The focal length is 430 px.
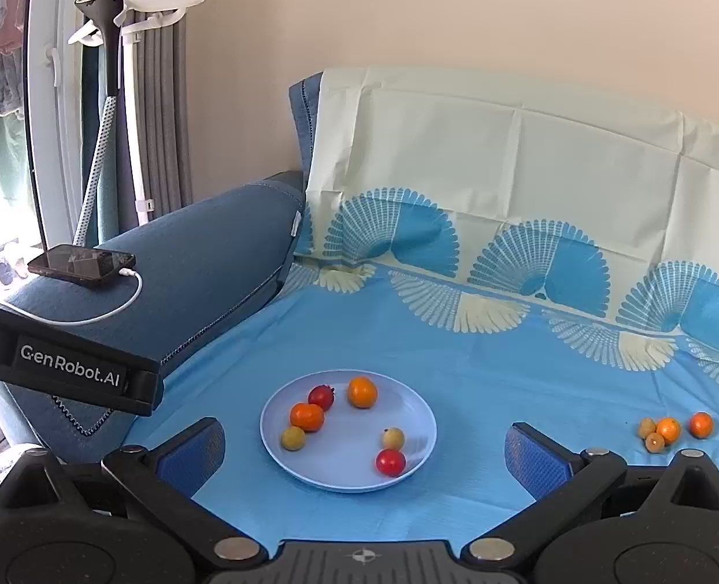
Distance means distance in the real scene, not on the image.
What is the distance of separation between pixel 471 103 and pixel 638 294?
0.475 meters

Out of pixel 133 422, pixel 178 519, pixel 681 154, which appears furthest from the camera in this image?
pixel 681 154

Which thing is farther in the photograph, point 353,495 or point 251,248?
point 251,248

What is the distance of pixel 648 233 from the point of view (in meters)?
0.669

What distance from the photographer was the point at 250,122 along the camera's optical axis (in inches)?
42.01

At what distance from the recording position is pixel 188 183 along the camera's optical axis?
46.77 inches

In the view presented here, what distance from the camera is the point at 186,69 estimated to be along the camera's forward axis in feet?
3.467

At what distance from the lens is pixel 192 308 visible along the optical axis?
22.64 inches

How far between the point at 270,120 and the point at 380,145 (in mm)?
405

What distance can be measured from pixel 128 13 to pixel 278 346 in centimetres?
75.9

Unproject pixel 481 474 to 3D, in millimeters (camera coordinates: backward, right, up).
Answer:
(-429, 134, -198)

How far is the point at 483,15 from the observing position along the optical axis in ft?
2.459

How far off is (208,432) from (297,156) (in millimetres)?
1033

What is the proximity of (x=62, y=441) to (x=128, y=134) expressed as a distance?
29.69 inches

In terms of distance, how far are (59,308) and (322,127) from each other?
0.611 meters

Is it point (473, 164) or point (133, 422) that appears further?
point (473, 164)

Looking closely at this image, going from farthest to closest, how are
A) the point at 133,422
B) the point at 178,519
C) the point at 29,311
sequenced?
the point at 133,422
the point at 29,311
the point at 178,519

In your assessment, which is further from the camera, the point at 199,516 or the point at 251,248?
the point at 251,248

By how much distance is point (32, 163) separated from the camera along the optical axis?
3.017ft

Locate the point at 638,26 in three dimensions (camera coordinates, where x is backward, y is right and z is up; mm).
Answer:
(-623, 562, 560)

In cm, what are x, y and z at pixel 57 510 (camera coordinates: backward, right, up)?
(-5.5, -5.3, -3.7)

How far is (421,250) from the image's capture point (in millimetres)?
811

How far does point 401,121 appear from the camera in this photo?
77.4 cm
